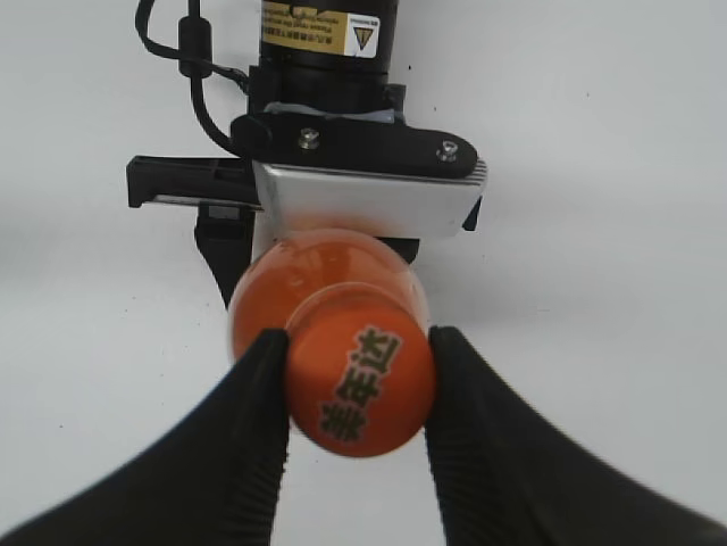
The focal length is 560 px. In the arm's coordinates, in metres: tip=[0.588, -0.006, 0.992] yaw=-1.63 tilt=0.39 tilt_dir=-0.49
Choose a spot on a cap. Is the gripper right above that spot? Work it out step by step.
Cap: pixel (360, 388)
Going straight down, the gripper lands at: (360, 369)
Error right in the picture ≈ -0.003 m
Error up in the picture ≈ 0.003 m
Picture right, in the arm's axes = (cos(yaw), sin(yaw)) = (cos(-1.63), sin(-1.63)) = (-0.059, -0.998)
Picture up, in the arm's axes = (-sin(yaw), cos(yaw)) = (0.998, -0.059)
Move = error right × picture right + error up × picture up = -0.003 × (-0.059, -0.998) + 0.003 × (0.998, -0.059) = (0.003, 0.003) m
Goal = tip + move = (0.588, -0.006) + (0.003, 0.003) = (0.591, -0.003) m
Length of the move = √(0.003² + 0.003²) = 0.004 m
Lined up (within 0.02 m)? 0.004 < 0.02, so yes
